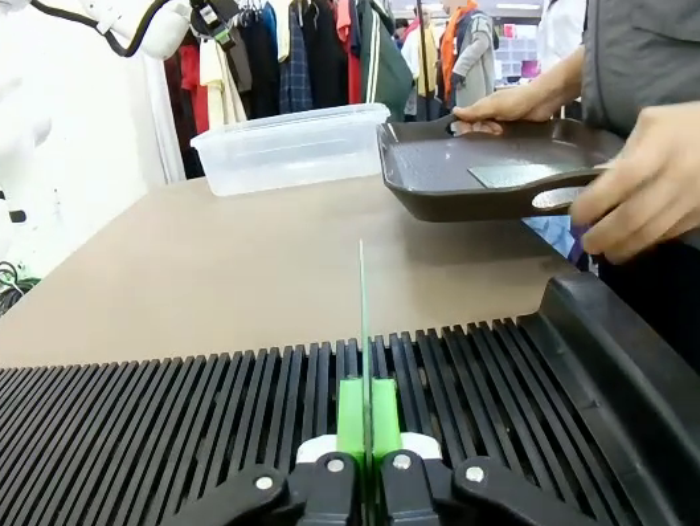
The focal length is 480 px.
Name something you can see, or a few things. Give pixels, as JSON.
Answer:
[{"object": "PCB", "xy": [363, 326]}]

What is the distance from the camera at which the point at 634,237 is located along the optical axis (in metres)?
0.277

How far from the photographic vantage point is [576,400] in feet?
0.678

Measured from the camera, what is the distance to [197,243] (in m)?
0.555

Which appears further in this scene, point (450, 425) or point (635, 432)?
point (450, 425)

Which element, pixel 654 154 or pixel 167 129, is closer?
pixel 654 154

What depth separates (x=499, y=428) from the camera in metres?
0.202

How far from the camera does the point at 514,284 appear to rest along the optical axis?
1.156 feet

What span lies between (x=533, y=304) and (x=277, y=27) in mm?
1848

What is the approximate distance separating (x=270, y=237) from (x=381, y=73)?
1472mm

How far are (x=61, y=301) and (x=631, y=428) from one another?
1.657ft

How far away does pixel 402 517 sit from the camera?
0.302 feet

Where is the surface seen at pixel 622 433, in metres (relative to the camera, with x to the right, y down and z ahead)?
(0.120, 0.075, 0.177)

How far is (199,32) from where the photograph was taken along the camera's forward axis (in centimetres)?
81.2

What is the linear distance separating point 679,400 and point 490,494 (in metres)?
0.119

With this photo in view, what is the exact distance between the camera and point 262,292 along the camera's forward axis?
1.299ft

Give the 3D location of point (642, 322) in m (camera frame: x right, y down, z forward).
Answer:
(0.151, 0.030, 0.214)

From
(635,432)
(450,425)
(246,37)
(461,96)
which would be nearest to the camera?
(635,432)
